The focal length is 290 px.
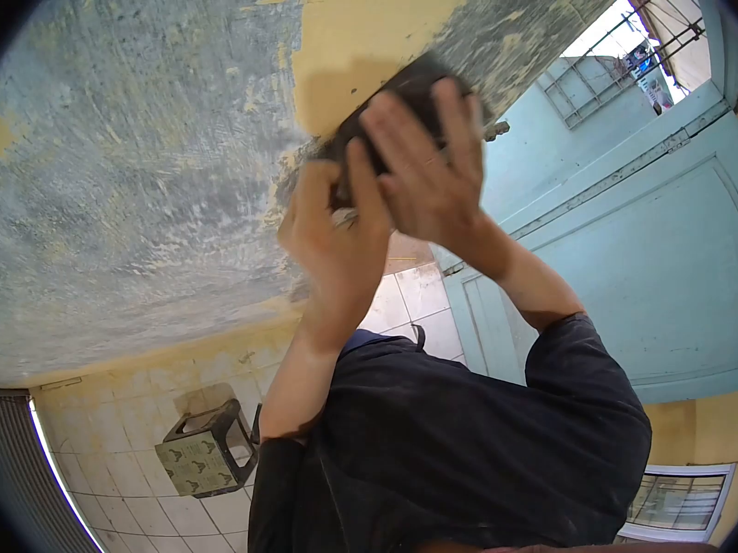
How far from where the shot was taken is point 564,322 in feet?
1.04

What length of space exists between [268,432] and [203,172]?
0.983 ft

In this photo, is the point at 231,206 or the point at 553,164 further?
the point at 553,164

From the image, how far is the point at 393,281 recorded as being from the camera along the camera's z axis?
1646mm

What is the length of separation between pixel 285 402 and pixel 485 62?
36.9 centimetres

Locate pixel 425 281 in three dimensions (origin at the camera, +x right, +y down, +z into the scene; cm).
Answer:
(34.1, 3.2, 171.4)

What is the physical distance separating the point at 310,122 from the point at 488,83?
0.14m

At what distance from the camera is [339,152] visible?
0.20 metres

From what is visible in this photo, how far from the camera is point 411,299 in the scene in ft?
5.46

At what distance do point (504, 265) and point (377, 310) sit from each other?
51.96 inches

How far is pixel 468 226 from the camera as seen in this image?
0.26 metres

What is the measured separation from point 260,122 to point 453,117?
13.3 centimetres

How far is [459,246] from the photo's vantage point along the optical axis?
0.921ft

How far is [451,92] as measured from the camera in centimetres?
16.1

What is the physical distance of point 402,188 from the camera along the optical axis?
214 mm

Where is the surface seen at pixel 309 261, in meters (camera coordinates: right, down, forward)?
(-0.042, -0.010, 0.199)

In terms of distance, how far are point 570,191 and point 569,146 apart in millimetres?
219

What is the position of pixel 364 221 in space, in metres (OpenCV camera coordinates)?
(-0.004, -0.040, 0.203)

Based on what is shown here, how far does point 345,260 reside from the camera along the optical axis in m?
0.20
